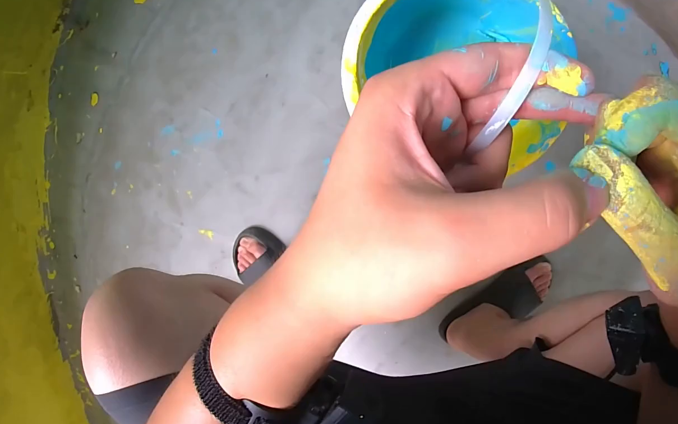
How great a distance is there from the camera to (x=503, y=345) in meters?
0.451

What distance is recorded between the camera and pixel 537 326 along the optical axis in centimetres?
41.0

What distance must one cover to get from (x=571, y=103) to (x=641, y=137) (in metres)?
0.040

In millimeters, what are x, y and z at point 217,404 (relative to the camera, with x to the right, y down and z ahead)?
(-68, 94, 149)

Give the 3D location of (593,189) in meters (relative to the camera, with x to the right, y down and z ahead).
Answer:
(0.078, -0.009, 0.086)

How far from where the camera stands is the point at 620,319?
0.164m

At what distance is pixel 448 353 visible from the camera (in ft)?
2.309

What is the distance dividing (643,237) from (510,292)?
1.927ft

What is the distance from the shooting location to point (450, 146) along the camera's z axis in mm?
144

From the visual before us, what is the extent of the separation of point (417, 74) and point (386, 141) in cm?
2.8

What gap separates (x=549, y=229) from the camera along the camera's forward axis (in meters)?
0.078

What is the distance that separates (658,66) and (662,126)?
70.1cm

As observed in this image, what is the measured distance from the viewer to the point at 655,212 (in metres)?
0.077

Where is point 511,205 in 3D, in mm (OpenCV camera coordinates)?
(44, -3, 81)

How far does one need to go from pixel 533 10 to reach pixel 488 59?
0.154 m

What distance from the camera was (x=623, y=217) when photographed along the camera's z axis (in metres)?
0.086

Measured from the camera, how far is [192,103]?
1.974 feet
